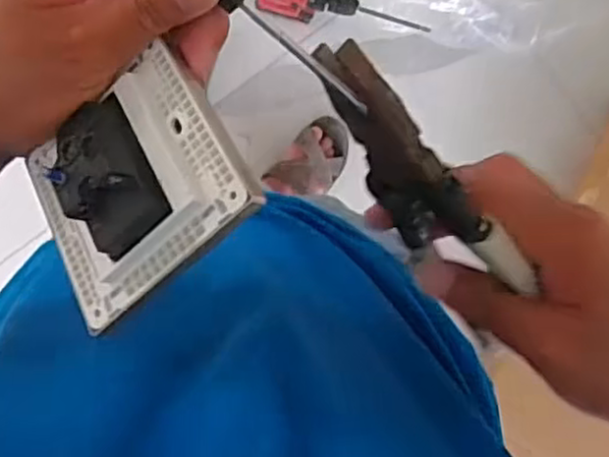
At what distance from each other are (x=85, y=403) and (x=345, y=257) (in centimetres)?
17.8

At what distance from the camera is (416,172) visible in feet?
0.93

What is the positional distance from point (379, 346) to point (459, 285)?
52 mm

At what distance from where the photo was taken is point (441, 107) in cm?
133.4

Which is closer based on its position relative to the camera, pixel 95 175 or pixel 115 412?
pixel 95 175

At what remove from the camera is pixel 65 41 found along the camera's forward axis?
237 mm

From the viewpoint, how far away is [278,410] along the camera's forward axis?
0.28 meters

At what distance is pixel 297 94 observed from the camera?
1373 millimetres

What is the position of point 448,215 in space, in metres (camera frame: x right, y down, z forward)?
(0.058, -0.007, 0.297)

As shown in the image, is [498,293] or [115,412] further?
[498,293]

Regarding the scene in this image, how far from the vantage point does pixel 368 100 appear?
269mm

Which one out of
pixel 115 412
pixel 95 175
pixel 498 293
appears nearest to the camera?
pixel 95 175

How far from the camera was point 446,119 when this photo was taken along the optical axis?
52.59 inches

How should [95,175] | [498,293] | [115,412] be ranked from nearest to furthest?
[95,175]
[115,412]
[498,293]

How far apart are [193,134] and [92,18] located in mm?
56

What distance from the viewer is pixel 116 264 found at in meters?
0.25

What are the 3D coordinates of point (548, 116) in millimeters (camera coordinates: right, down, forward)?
(442, -211, 1320)

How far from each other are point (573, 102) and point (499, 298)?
1.17 metres

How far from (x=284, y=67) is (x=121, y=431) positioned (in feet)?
3.77

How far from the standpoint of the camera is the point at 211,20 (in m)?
0.26

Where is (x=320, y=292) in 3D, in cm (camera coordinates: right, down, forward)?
(0.7, 3.0, 36.4)

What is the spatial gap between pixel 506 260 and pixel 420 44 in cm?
107.0
